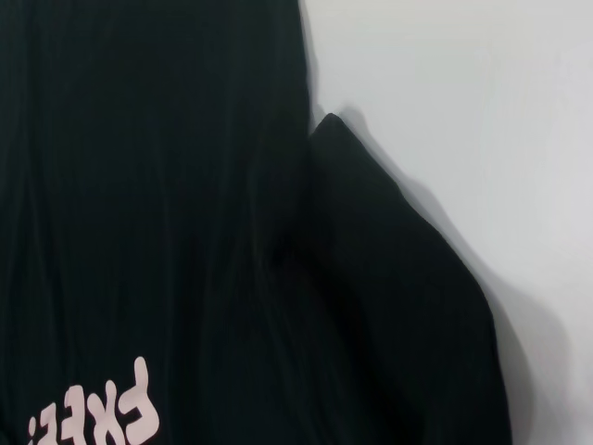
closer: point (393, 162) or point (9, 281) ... point (393, 162)
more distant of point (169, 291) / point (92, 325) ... point (92, 325)
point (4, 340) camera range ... 47.5 cm
